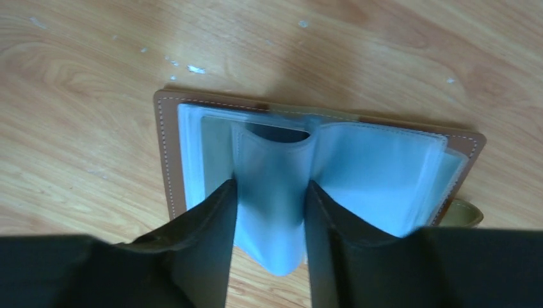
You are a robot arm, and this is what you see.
- Which is nearer to us in this shot, the surface at (x=148, y=77) or the surface at (x=309, y=201)? Return JSON.
- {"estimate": "surface at (x=309, y=201)"}
- Using depth, how far is the surface at (x=309, y=201) from the surface at (x=351, y=97), in cm? No need to be exact. Return JSON.
- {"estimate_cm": 6}
- Using depth, how far is the surface at (x=253, y=201) from the surface at (x=463, y=192), in cm? No need to be exact. Return JSON.
- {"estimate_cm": 11}
- distance the surface at (x=364, y=40) and the surface at (x=148, y=77)
Answer in cm. No need to be exact. Return JSON.
- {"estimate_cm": 10}
